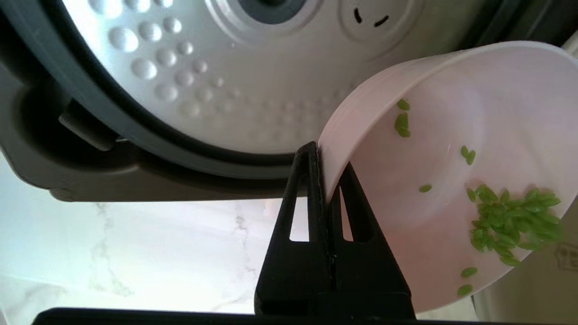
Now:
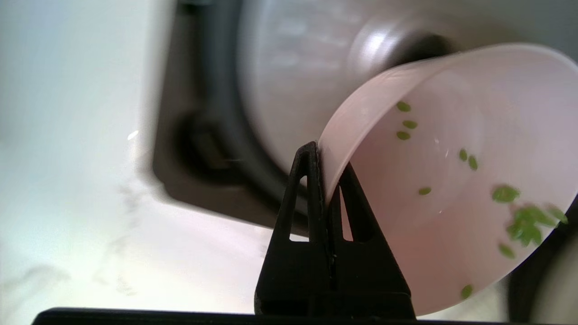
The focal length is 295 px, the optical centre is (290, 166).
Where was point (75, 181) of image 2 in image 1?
[38, 197]
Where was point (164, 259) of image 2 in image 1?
[148, 254]
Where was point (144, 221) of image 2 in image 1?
[117, 222]
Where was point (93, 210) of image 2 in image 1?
[65, 222]
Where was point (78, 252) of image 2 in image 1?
[65, 266]
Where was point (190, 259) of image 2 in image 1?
[172, 249]
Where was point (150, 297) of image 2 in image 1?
[146, 293]
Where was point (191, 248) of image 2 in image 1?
[169, 238]
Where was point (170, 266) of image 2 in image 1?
[156, 259]
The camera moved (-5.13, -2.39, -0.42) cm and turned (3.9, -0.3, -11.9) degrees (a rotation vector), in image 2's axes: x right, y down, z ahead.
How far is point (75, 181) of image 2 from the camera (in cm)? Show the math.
Match in image 1: (38, 197)
Lens distortion: small
With the camera's turn undone = (38, 197) rotated by (-3.9, 0.3, 11.9) degrees = (37, 164)
Parallax in x = 37 - 75 = -38 px
Pixels from centre = 37 - 290 = -253 px
Depth = (focal length * move right - pixels from centre * move ahead) / parallax = (295 * (-5.13) - (-253) * (-0.42)) / (-38) = (-1513.35 - 106.26) / (-38) = -1619.61 / (-38) = 42.6 cm
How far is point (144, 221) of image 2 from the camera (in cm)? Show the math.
Match in image 1: (117, 222)
Lens distortion: small
With the camera's turn undone = (117, 222) rotated by (-3.9, 0.3, 11.9) degrees = (107, 205)
Parallax in x = 107 - 144 = -37 px
Pixels from centre = 107 - 290 = -183 px
Depth = (focal length * move right - pixels from centre * move ahead) / parallax = (295 * (-5.13) - (-183) * (-0.42)) / (-37) = (-1513.35 - 76.86) / (-37) = -1590.21 / (-37) = 43.0 cm
